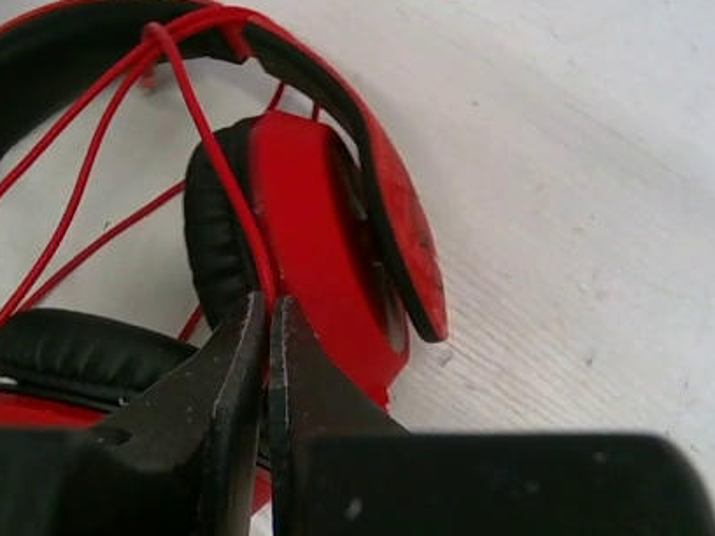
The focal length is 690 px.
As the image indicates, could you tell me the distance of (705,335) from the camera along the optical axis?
0.231 metres

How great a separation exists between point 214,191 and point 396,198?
0.162ft

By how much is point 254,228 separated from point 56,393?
6.3 centimetres

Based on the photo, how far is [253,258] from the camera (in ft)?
0.529

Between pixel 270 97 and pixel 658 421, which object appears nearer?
pixel 658 421

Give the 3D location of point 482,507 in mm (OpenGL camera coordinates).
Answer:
(6, -11, -33)

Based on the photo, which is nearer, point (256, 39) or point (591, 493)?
point (591, 493)

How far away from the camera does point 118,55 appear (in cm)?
22.9

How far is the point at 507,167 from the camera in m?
0.243

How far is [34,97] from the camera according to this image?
235 millimetres

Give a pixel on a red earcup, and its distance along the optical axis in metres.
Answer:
(325, 246), 0.167 metres

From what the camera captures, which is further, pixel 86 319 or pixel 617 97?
pixel 617 97

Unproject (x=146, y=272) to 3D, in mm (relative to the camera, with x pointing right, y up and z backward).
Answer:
(-76, -2, -243)

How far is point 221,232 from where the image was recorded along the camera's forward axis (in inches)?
6.52

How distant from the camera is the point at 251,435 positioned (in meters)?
0.086

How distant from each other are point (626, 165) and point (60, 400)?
194 mm

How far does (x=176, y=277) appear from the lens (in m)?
0.242
